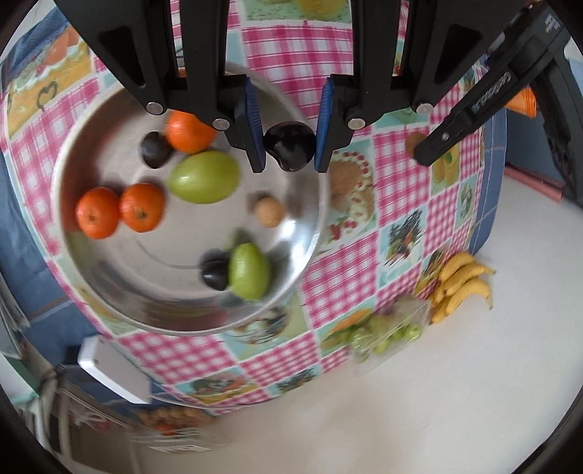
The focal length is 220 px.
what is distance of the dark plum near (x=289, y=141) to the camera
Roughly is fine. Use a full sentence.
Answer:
The dark plum near (x=289, y=141) is at a depth of 10 cm.
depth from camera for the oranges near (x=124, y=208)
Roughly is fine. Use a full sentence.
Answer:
The distance from the camera to the oranges near (x=124, y=208) comes out to 12 cm.
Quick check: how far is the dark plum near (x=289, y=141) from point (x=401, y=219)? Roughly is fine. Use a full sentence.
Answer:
The segment joining the dark plum near (x=289, y=141) and point (x=401, y=219) has a length of 25 cm.
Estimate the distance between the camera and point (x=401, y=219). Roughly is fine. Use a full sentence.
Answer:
From where the picture was taken, point (x=401, y=219) is about 30 cm away.
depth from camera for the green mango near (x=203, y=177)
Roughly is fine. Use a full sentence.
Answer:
The distance from the camera to the green mango near (x=203, y=177) comes out to 14 cm.
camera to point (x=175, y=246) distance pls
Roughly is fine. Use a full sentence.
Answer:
Point (x=175, y=246) has a depth from the camera of 18 cm.
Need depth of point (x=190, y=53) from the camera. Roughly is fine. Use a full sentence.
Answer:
The distance from the camera to point (x=190, y=53) comes out to 4 cm.
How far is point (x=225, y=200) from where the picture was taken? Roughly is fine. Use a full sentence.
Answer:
Measured from the camera, point (x=225, y=200) is 18 cm away.
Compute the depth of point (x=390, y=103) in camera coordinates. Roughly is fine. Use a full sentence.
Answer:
In camera coordinates, point (x=390, y=103) has a depth of 7 cm.
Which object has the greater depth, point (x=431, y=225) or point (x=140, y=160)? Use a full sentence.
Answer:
Between point (x=431, y=225) and point (x=140, y=160), the more distant from the lens is point (x=431, y=225).
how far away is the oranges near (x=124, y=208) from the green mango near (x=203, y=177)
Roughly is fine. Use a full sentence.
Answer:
As the crow flies, the green mango near (x=203, y=177) to the oranges near (x=124, y=208) is 6 cm.
